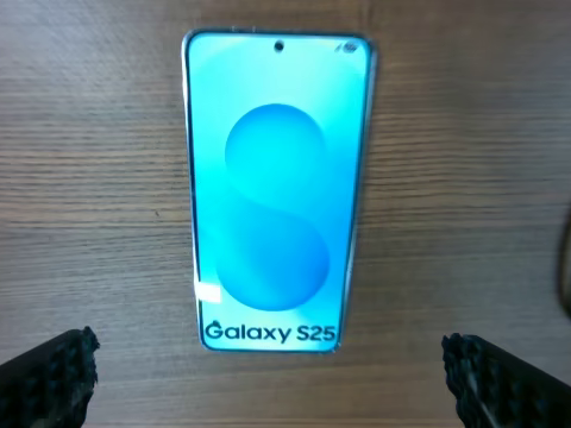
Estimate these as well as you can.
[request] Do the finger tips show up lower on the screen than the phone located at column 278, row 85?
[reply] Yes.
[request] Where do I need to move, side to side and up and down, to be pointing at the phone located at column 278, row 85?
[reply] 0.1 cm right and 5.3 cm up, then it's aligned.
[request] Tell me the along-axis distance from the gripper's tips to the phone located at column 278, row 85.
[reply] Around 7.9 cm to go.
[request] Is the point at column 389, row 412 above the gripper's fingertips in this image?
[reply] No.
